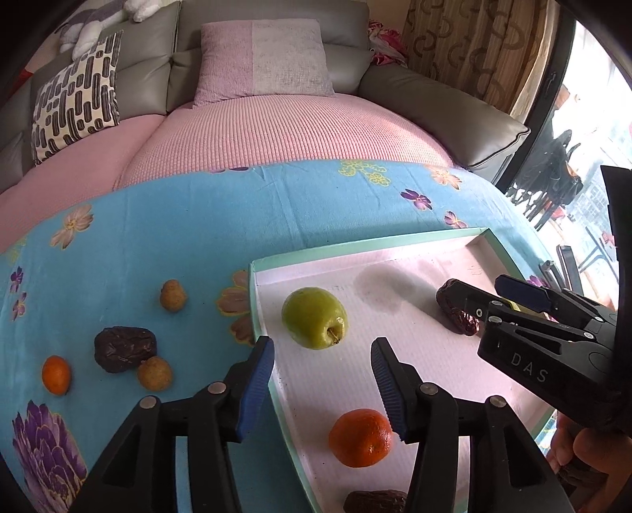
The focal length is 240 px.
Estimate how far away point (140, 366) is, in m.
0.123
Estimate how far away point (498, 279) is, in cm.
16.4
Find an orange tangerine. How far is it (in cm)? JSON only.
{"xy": [360, 437], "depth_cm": 10.9}
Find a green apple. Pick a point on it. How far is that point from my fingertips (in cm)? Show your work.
Where the fingertips would meet: at (320, 341), depth: about 13.1 cm
Green apple: at (315, 318), depth: about 13.6 cm
Forward = object depth - fingertip depth = 13.6 - 13.1 = 0.5 cm
Right of the fingertips: about -0.3 cm
Down from the fingertips: about -1.2 cm
Straight-line distance = sqrt(forward^2 + right^2 + down^2) = sqrt(0.5^2 + (-0.3)^2 + (-1.2)^2) = 1.3 cm
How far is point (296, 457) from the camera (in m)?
0.107
